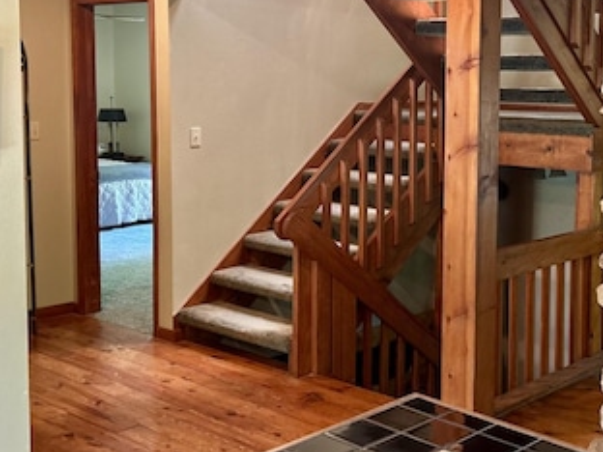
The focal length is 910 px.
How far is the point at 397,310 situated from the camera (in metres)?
5.24

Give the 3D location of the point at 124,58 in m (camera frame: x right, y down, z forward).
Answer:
(-2.09, -2.01, 11.23)

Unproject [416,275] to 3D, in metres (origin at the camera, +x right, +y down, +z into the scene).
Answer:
(0.78, 0.33, 6.15)

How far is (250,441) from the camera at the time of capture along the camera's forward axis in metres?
3.95

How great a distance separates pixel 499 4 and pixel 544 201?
109 inches

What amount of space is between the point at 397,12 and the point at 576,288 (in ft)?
6.01

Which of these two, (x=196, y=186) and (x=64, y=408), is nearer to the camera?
(x=64, y=408)

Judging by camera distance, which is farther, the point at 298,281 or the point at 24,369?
the point at 298,281

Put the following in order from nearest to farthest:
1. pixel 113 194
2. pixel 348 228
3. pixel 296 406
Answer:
pixel 296 406
pixel 348 228
pixel 113 194

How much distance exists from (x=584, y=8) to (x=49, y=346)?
3412mm

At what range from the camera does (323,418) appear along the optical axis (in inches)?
165

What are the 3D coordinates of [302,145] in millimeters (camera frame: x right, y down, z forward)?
(11, -508, 5795)

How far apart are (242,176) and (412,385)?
1711 millimetres

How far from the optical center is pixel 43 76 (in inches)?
221

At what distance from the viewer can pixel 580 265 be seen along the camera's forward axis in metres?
4.74

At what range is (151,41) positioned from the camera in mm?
5226

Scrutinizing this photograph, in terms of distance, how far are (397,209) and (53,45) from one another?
2.30 meters

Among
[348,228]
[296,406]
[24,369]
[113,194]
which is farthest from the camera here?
[113,194]

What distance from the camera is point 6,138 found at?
3422 millimetres

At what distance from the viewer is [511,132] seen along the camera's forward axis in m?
5.18

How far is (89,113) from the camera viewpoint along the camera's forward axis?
18.9 feet

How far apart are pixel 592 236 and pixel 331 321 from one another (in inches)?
57.4

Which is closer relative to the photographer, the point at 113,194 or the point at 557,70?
the point at 557,70
